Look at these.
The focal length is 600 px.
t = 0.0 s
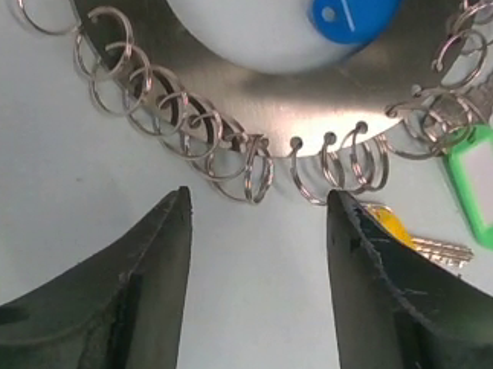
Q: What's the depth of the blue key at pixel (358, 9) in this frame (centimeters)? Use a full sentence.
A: In this image, the depth of the blue key at pixel (358, 9) is roughly 19.9 cm.
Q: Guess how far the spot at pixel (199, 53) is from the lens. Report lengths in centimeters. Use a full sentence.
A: From where the picture was taken, the spot at pixel (199, 53) is about 19.3 cm away.
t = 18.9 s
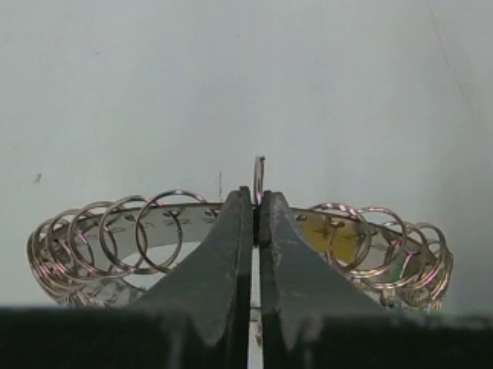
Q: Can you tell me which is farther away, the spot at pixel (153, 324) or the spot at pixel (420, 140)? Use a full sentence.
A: Of the spot at pixel (153, 324) and the spot at pixel (420, 140), the more remote from the camera is the spot at pixel (420, 140).
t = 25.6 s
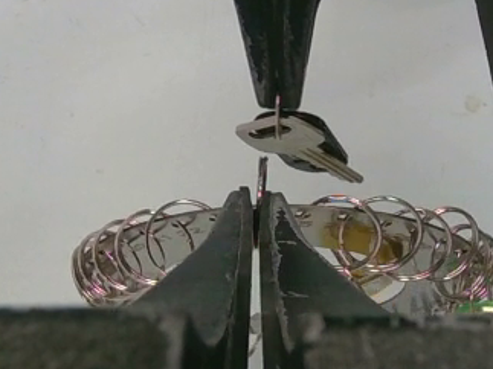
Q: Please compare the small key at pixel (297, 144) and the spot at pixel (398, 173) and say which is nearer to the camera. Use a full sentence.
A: Comparing how far the small key at pixel (297, 144) and the spot at pixel (398, 173) are from the camera, the nearer is the small key at pixel (297, 144).
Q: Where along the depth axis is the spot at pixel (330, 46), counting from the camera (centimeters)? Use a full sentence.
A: The camera is separated from the spot at pixel (330, 46) by 47.4 cm.
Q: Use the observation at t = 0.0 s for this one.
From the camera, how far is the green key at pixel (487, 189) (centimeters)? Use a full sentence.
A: The green key at pixel (487, 189) sits 21.6 cm from the camera.
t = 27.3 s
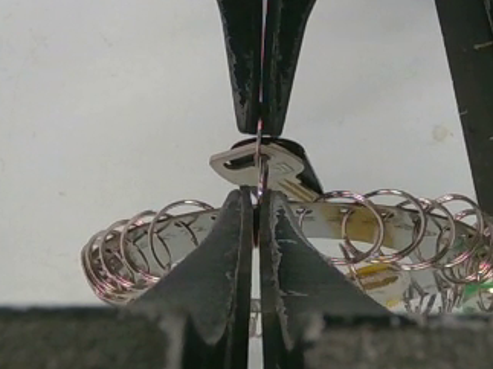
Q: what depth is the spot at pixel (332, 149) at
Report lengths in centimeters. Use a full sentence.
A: The spot at pixel (332, 149) has a depth from the camera of 44.1 cm.
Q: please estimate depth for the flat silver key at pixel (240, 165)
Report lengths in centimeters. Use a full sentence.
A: The flat silver key at pixel (240, 165) lies at roughly 16.9 cm from the camera.
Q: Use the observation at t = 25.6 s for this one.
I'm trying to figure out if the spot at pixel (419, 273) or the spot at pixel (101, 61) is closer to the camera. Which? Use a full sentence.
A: Of the spot at pixel (419, 273) and the spot at pixel (101, 61), the camera is closer to the spot at pixel (419, 273).
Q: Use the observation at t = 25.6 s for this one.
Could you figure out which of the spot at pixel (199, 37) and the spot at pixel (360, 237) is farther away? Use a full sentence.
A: Comparing the spot at pixel (360, 237) and the spot at pixel (199, 37), the more distant object is the spot at pixel (199, 37).
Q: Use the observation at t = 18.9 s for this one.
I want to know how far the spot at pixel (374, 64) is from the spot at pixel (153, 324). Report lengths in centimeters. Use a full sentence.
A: As the crow flies, the spot at pixel (374, 64) to the spot at pixel (153, 324) is 47.6 cm.
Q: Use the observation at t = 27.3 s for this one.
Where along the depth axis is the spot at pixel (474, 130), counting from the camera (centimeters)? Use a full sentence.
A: The camera is separated from the spot at pixel (474, 130) by 41.5 cm.
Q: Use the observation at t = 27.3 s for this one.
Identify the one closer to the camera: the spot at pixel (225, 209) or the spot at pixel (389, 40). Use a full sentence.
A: From the camera's viewpoint, the closer of the spot at pixel (225, 209) and the spot at pixel (389, 40) is the spot at pixel (225, 209).
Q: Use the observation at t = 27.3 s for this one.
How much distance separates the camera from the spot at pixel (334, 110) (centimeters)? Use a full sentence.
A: The z-distance from the camera to the spot at pixel (334, 110) is 45.5 cm.
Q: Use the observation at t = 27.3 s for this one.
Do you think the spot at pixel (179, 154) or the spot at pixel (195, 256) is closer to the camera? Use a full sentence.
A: Comparing how far the spot at pixel (179, 154) and the spot at pixel (195, 256) are from the camera, the nearer is the spot at pixel (195, 256).
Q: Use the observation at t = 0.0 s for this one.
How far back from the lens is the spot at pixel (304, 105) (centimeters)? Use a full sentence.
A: By my estimate, the spot at pixel (304, 105) is 20.1 cm from the camera.
